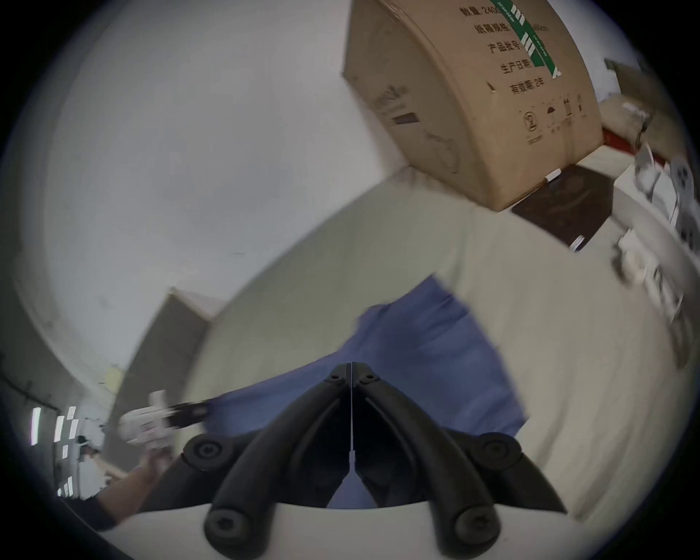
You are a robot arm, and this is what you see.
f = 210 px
1. I'd like the distance from the camera to the spot at pixel (171, 288). Answer in inches.
about 42.2 inches
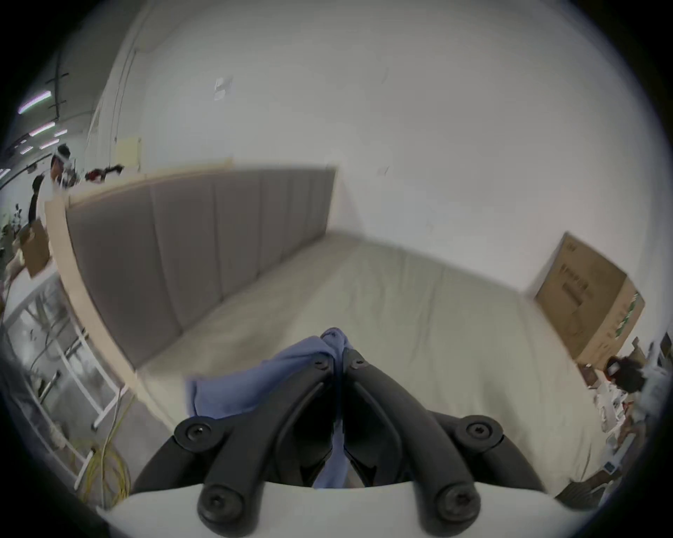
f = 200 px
2. I'd like the distance from the camera to the spot at pixel (335, 116). Answer in inches.
about 36.4 inches
